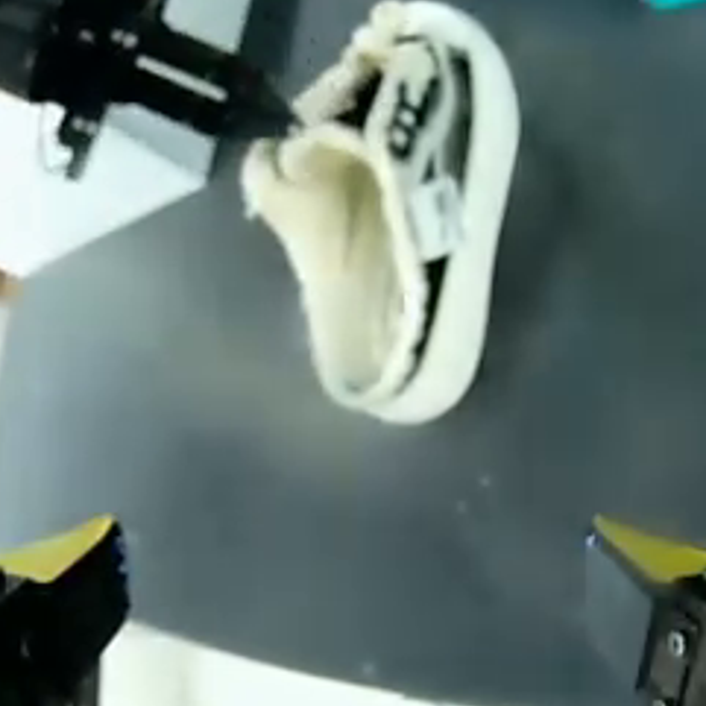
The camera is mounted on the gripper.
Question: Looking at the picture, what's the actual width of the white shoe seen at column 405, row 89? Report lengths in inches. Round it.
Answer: About 5 in, judging by the image.

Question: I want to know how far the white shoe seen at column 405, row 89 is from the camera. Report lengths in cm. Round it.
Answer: The camera is 30 cm from the white shoe seen at column 405, row 89.

